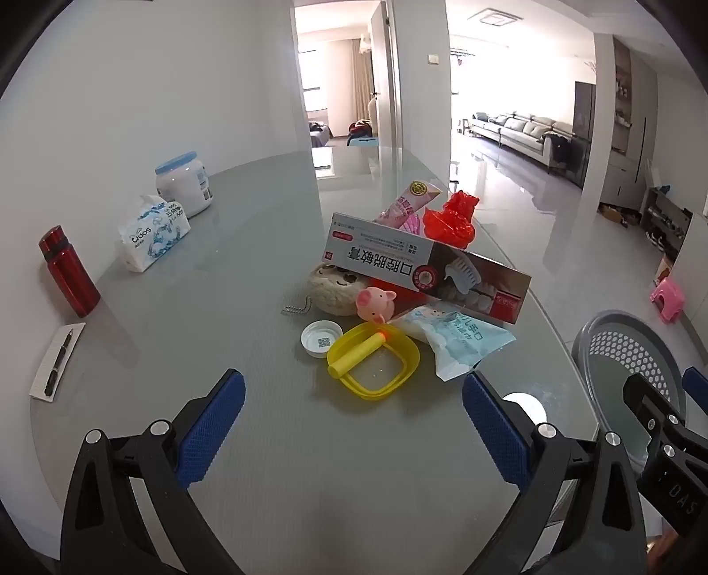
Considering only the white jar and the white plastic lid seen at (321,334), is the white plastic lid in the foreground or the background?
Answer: the foreground
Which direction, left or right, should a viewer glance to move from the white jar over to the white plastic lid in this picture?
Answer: right
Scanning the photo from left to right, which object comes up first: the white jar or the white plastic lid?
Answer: the white jar
